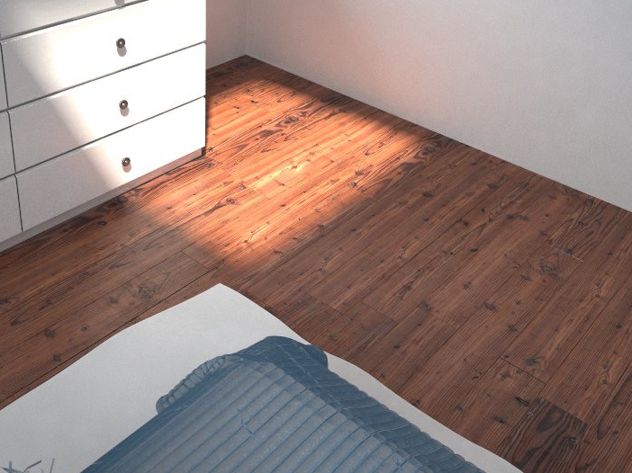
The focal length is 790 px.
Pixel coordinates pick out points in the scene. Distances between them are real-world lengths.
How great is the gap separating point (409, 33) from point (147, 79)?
1.13 m

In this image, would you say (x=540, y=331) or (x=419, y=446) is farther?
(x=540, y=331)

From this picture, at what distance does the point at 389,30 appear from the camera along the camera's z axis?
3.12 meters

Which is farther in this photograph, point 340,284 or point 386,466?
point 340,284

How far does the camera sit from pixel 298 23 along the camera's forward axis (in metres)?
3.43

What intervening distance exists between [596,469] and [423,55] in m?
1.69

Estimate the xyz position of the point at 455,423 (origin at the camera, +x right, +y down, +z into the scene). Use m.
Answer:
(0.33, 0.44, 2.01)

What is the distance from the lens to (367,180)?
113 inches

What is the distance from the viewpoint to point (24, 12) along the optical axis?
2.04 m

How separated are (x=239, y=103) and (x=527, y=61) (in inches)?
47.4

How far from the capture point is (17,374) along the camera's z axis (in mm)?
2038

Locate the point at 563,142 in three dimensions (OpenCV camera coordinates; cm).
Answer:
(90, -34, 286)

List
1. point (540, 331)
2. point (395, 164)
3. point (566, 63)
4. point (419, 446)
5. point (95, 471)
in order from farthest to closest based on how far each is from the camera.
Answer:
1. point (395, 164)
2. point (566, 63)
3. point (540, 331)
4. point (419, 446)
5. point (95, 471)

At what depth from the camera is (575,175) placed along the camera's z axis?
114 inches

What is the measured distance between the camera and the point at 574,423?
80.3 inches

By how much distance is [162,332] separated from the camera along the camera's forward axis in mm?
2167

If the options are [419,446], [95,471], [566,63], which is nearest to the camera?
[95,471]

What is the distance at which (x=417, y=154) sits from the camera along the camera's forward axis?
305 cm

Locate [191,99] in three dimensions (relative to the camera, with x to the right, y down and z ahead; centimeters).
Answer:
(-44, -48, 271)

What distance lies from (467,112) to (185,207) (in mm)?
1177

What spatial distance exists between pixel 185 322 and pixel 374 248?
66cm

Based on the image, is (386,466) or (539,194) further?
(539,194)

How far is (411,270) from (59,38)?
1.25 meters
